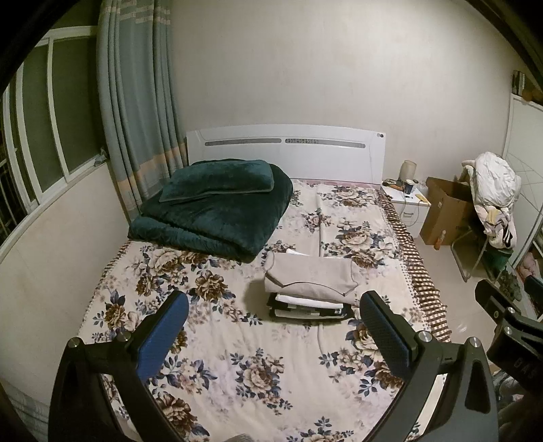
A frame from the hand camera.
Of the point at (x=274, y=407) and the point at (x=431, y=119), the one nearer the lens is the point at (x=274, y=407).
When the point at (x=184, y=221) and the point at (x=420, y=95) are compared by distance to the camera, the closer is the point at (x=184, y=221).
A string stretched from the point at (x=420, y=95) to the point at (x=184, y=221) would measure 2.13 metres.
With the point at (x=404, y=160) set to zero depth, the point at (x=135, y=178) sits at -0.37 metres.
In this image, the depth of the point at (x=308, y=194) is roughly 1.52 metres.
